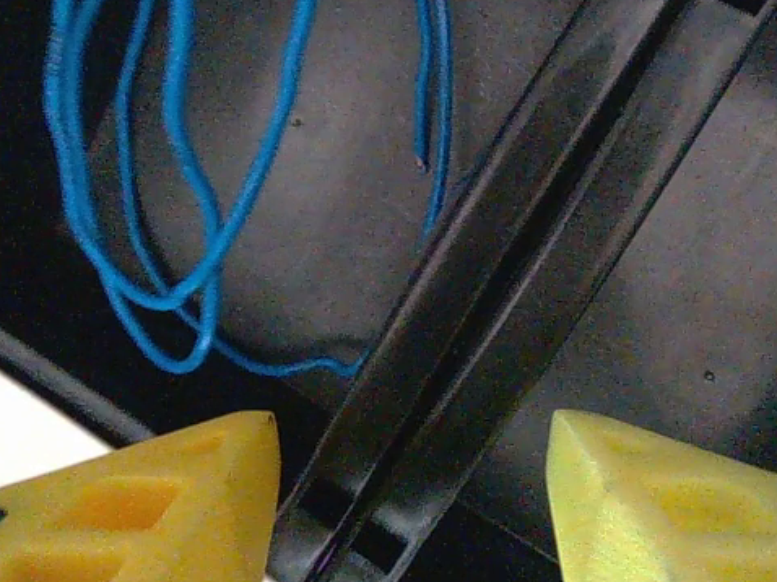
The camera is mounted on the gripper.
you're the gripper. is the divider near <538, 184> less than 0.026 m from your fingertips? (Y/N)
N

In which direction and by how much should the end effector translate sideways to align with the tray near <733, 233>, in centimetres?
7.6 to the right

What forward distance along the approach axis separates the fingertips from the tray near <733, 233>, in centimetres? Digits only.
6.5

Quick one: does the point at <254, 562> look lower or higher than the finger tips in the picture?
lower

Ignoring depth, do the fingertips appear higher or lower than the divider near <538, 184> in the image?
lower

